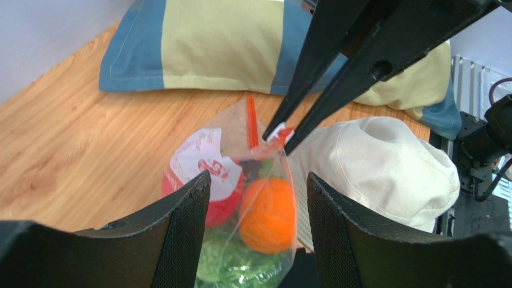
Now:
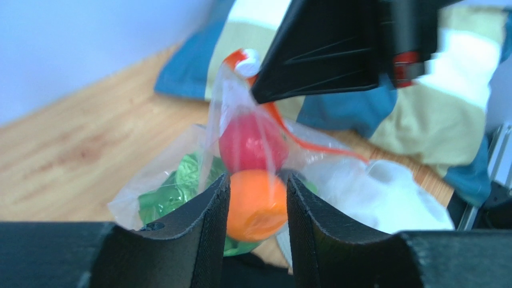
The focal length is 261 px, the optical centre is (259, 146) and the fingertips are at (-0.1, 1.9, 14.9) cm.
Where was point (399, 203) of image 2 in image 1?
[410, 159]
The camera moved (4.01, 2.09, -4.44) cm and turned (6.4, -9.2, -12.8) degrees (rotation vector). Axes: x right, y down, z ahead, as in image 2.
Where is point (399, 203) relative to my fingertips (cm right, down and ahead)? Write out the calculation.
In image 1: (410, 159)
Lens distortion: small
Corrected for the turn = (410, 159) rotated by (-6.4, 9.2, 12.8) degrees = (465, 235)
Shift in x = 465 − 399 = 66 px
Pixels from centre = 465 − 259 = 206 px
Depth = (focal length × move right − pixels from centre × move ahead) ÷ shift = (261 × 4.01 − 206 × (-4.44)) ÷ 66 = (1046.61 − (-914.64)) ÷ 66 = 1961.25 ÷ 66 = 29.7 cm
Right of the camera ≈ 16.1 cm
Down from the camera ≈ 6.5 cm
From the fingertips = (right, down, depth) − fingertips = (16.1, 6.5, 29.7) − (-0.1, 1.9, 14.9) = (16.2, 4.6, 14.8) cm
Between the fingers? no
